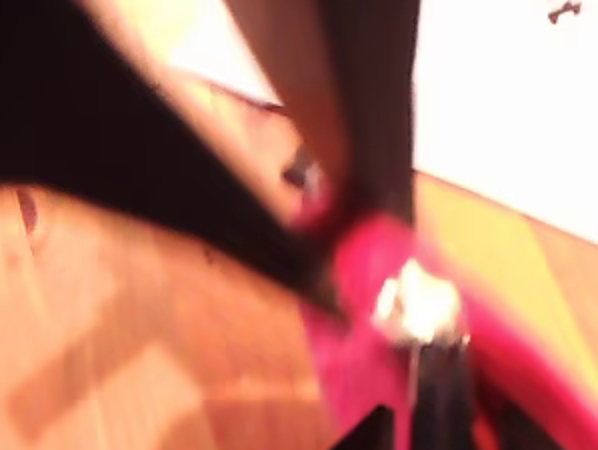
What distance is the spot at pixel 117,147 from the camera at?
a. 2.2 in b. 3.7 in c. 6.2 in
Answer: b
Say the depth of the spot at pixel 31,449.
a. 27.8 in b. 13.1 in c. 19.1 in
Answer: b
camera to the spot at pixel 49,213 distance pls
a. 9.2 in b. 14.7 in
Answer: b
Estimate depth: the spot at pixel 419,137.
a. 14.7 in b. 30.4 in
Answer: a
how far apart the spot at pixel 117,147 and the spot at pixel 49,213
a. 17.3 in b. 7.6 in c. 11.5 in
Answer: c
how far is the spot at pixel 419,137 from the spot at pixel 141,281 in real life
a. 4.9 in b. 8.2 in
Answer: a
